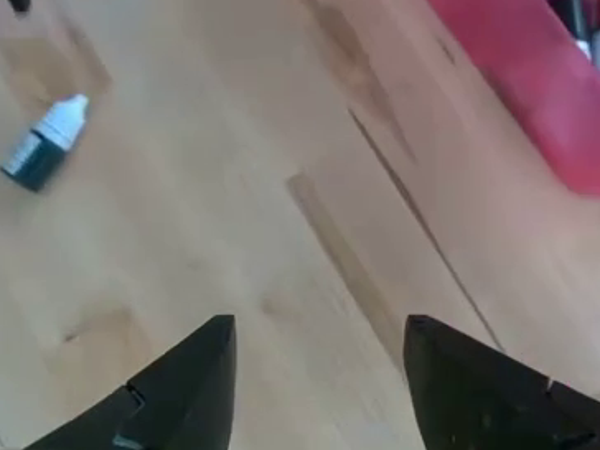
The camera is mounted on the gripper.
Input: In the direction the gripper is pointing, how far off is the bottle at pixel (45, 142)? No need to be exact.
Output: 14 cm
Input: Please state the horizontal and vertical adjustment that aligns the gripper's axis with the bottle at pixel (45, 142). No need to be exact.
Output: Left 11 cm, up 2 cm
